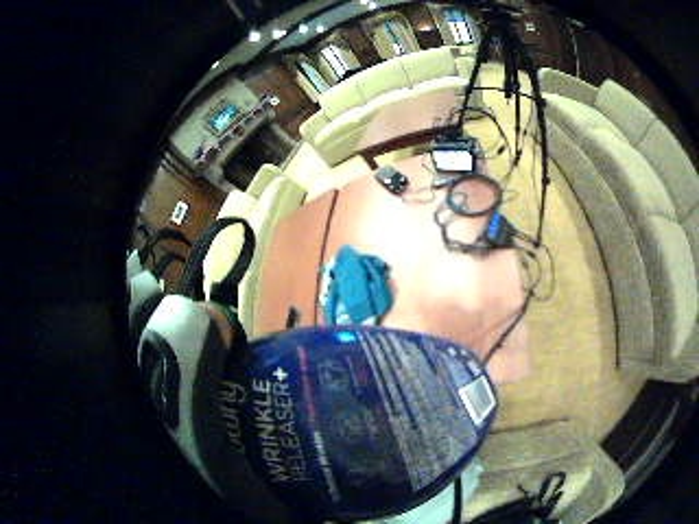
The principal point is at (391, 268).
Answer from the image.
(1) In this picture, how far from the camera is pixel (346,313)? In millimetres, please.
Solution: about 430 mm
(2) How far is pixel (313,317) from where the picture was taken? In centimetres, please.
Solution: about 54.6 cm
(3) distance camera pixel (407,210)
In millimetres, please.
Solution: about 507 mm
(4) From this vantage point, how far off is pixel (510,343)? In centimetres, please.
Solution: about 28.7 cm
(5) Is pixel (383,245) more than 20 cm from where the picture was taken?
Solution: yes
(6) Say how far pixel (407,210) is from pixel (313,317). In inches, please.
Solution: about 19.3 in
